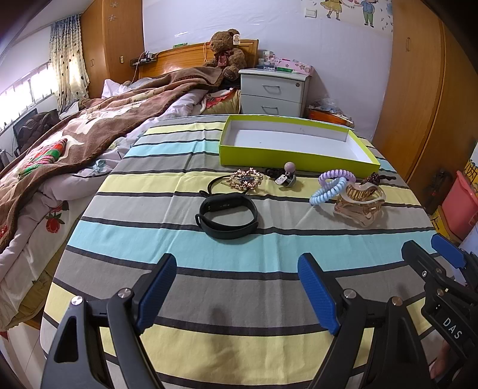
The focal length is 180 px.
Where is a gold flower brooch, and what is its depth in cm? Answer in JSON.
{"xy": [245, 179], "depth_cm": 23.7}
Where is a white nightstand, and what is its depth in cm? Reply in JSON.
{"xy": [273, 92], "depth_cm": 91.7}
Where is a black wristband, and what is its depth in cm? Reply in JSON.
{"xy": [226, 215], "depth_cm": 20.7}
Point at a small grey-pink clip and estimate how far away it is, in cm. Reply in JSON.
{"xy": [288, 175], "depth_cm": 23.4}
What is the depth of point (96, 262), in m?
0.16
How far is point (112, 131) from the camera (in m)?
0.53
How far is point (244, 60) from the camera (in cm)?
98.4
